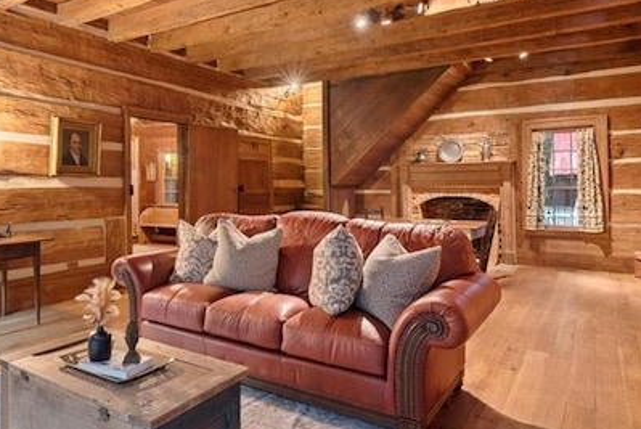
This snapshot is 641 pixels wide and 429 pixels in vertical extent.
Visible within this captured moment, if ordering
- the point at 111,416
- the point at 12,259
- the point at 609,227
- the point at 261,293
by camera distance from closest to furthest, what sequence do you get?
the point at 111,416
the point at 261,293
the point at 12,259
the point at 609,227

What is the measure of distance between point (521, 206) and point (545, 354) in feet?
13.1

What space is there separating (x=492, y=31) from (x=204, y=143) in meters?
3.54

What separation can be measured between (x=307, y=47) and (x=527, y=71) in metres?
3.44

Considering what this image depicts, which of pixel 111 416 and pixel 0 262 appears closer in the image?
pixel 111 416

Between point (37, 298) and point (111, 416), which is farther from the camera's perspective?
point (37, 298)

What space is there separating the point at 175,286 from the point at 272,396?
0.99m

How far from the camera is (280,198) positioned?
26.0 ft

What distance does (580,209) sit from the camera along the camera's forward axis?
6962 millimetres

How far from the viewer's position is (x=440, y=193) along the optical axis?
7.56 metres

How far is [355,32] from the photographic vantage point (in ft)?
17.3

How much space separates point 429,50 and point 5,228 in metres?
4.82

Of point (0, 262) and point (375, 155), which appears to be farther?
point (375, 155)

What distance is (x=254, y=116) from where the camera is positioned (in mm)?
7157

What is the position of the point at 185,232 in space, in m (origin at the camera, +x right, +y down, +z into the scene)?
(-1.00, 0.13, 3.44)

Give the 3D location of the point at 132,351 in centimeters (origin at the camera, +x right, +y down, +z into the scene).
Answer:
(-72, 52, 177)

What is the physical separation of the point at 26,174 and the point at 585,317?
5212mm

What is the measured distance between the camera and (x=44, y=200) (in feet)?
14.0

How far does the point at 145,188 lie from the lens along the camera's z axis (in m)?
9.10

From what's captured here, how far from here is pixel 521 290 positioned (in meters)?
5.68

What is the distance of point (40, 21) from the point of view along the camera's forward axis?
4104mm

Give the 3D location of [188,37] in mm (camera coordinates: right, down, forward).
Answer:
(-1440, -1925, 4994)

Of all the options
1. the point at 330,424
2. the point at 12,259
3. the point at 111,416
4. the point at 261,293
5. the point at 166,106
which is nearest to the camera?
the point at 111,416
